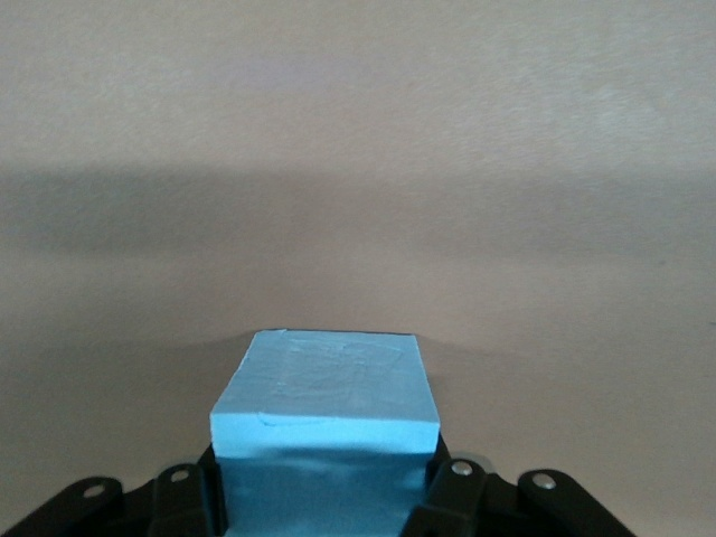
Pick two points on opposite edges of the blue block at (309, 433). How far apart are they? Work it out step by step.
Actual span ≈ 6.1 cm
Edge pixels: (212, 433), (437, 433)
Span in the image = 437 − 212 = 225 px
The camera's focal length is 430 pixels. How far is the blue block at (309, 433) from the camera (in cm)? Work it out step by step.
Depth = focal length × actual span / span in the image = 430 × 6.1 / 225 = 11.7 cm
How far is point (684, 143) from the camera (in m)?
0.151
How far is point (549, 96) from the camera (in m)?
0.147
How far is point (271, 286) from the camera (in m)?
0.164
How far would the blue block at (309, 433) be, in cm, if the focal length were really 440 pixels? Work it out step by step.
Depth = focal length × actual span / span in the image = 440 × 6.1 / 225 = 11.9 cm
